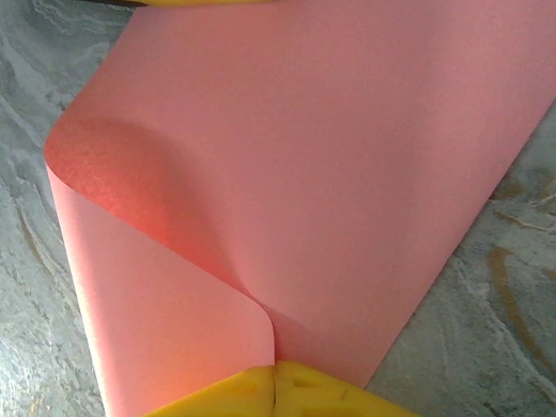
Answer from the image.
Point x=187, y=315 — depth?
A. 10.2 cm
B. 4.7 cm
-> A.
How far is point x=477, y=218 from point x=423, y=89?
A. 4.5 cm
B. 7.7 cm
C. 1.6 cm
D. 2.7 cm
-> D.
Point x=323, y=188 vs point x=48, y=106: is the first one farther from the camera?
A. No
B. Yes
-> A.
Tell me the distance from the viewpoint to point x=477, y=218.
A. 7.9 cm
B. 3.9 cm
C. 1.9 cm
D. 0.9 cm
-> A.
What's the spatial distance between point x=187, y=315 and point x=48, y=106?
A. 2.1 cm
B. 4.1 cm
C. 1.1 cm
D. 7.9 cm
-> D.
